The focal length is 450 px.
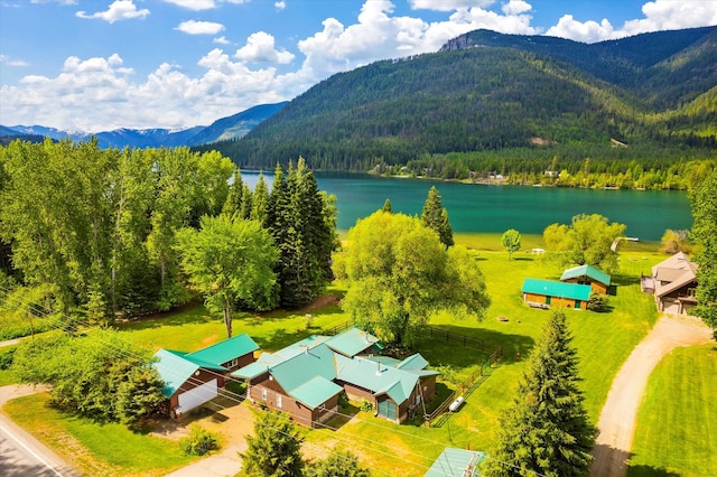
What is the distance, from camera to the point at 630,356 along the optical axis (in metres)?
35.0

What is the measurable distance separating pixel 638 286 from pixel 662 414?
107 feet

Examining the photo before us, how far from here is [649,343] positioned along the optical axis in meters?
37.6

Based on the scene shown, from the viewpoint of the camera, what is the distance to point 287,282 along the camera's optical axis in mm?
44656

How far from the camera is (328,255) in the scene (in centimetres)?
5238

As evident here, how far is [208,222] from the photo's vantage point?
37.9m

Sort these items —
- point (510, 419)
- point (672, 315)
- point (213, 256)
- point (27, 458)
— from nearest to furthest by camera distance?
point (510, 419) → point (27, 458) → point (213, 256) → point (672, 315)

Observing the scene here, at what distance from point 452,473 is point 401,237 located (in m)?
17.1

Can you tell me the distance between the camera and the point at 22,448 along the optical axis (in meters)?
22.5

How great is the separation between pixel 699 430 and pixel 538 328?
57.3ft

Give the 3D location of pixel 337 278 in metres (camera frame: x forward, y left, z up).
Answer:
(38.41, 1.76, -3.38)

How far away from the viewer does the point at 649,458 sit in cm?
2223

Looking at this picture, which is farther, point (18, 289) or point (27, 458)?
point (18, 289)

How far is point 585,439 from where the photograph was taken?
17.6 metres

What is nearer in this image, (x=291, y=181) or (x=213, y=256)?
(x=213, y=256)

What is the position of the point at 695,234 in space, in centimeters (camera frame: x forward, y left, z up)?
(3744, -2786, 32)

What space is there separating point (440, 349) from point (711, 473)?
732 inches

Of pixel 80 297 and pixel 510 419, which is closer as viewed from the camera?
pixel 510 419

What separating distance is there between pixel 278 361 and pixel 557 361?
18059 millimetres

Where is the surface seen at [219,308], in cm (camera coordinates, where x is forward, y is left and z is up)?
(3662, 1129, -567)

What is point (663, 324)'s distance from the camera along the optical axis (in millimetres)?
42031

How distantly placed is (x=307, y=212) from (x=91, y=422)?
25527 millimetres

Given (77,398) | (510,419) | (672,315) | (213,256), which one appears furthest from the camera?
(672,315)
